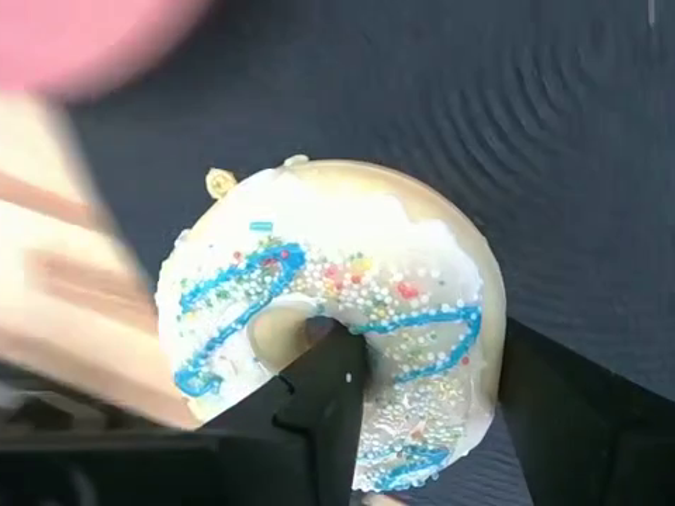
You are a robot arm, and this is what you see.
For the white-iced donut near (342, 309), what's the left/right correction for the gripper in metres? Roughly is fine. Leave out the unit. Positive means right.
-0.02
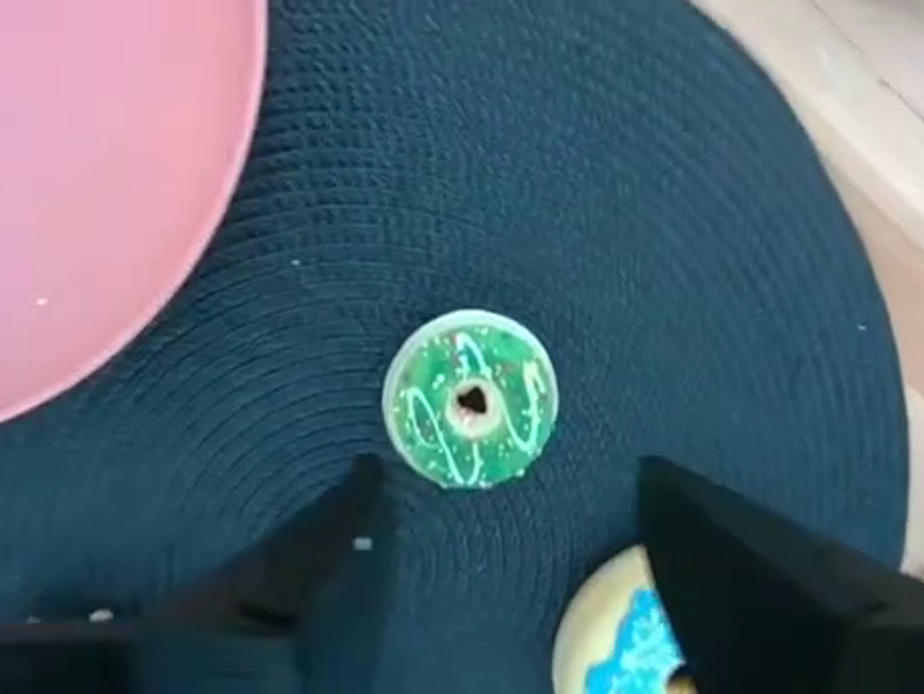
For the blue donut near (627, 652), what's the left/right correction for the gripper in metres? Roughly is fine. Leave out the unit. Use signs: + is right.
+0.04
